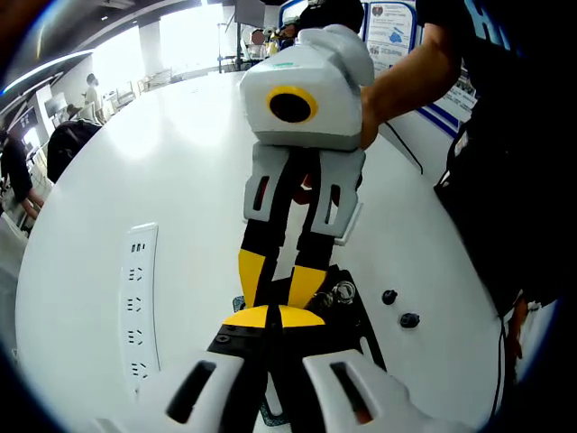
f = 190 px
- Estimate how far from the lens the spot at pixel x=224, y=314 is. (in mm)
- 177 millimeters
- Estimate how far from the lens the spot at pixel x=357, y=108 is. (in mm)
- 88 millimeters
- Estimate how far from the lens the spot at pixel x=138, y=278 is. (in mm)
- 187 millimeters
- Estimate how far from the lens the spot at pixel x=239, y=105 is. (in mm)
- 569 millimeters
- Estimate how far from the lens the spot at pixel x=253, y=306 is. (in mm)
- 124 millimeters
- Estimate how far from the lens the spot at pixel x=411, y=267 is. (in mm)
- 220 millimeters
- Not the pixel distance, the real one: how far is the spot at pixel x=239, y=105 from the spot at pixel x=224, y=314? (in mm)
- 645 millimeters
- Not the pixel distance, the real one: how far is the spot at pixel x=206, y=142 from the spot at pixel x=411, y=267? (in mm)
- 468 millimeters
